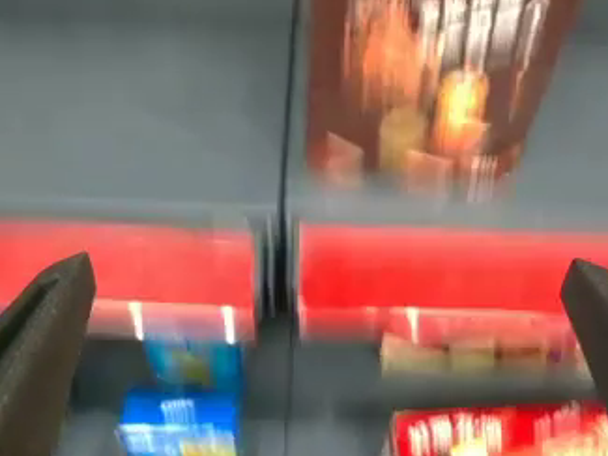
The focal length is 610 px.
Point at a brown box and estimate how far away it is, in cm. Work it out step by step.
Location: (438, 30)
Edges: (311, 77), (549, 77)
Apparent size = 549 - 311 = 238 px
Physical size ≈ 8.8 cm
Distance from the camera = focal length * physical size / apparent size = 610 * 8.8 / 238 = 22.6 cm
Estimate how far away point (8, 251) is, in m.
0.266
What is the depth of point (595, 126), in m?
0.287
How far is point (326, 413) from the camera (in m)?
0.644
